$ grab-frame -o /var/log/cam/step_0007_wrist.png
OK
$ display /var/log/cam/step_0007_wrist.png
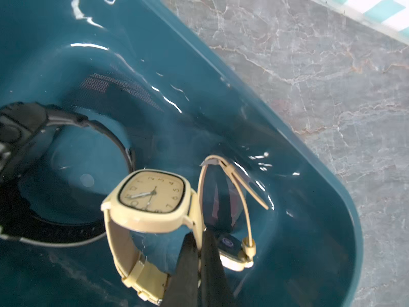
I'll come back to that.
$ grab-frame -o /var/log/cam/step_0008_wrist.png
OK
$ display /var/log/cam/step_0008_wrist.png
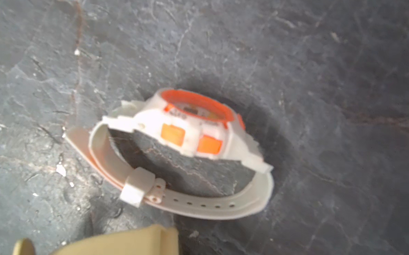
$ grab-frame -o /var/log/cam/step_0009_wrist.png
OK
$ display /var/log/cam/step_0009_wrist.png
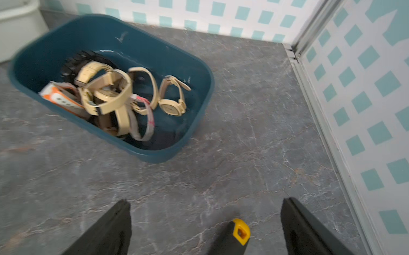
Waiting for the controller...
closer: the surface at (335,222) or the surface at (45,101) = surface at (45,101)
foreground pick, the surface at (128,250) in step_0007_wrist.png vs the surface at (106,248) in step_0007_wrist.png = surface at (128,250) in step_0007_wrist.png
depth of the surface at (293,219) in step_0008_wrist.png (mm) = 98
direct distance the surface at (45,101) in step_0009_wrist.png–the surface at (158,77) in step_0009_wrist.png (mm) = 166
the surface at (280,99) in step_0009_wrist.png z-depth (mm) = 359
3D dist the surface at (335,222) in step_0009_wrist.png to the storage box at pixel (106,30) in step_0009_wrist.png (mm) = 459
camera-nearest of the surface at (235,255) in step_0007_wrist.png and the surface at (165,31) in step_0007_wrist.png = surface at (165,31) in step_0007_wrist.png
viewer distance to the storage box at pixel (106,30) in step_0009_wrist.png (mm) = 303
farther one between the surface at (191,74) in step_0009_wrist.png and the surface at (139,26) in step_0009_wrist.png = surface at (139,26) in step_0009_wrist.png
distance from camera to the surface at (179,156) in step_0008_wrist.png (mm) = 96
